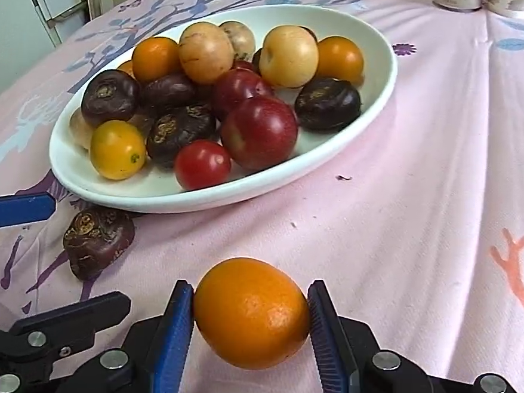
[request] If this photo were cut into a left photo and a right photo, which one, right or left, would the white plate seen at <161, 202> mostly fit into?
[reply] left
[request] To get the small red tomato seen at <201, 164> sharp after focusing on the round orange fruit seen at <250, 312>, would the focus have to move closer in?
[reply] no
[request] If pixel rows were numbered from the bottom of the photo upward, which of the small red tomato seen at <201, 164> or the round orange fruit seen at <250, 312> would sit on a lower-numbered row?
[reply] the round orange fruit
